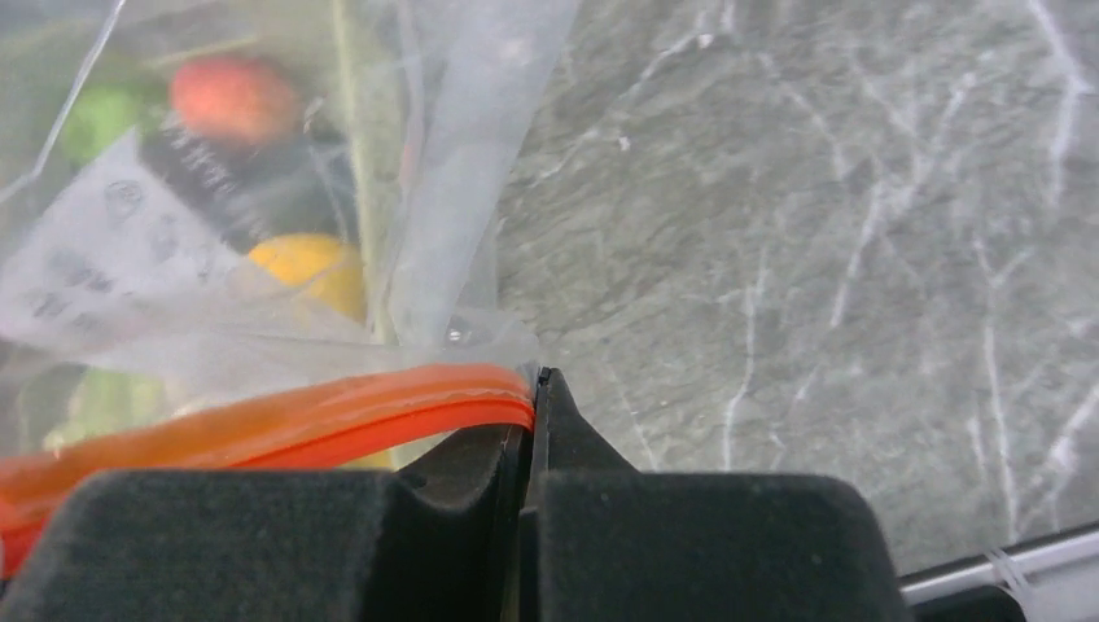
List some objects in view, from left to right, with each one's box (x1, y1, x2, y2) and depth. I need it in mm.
1. clear plastic bag: [0, 0, 577, 551]; 323 mm
2. white paper label: [0, 131, 362, 399]; 317 mm
3. green toy fruit: [60, 86, 165, 167]; 318 mm
4. red toy fruit: [171, 57, 302, 146]; 322 mm
5. yellow toy fruit: [249, 233, 365, 323]; 325 mm

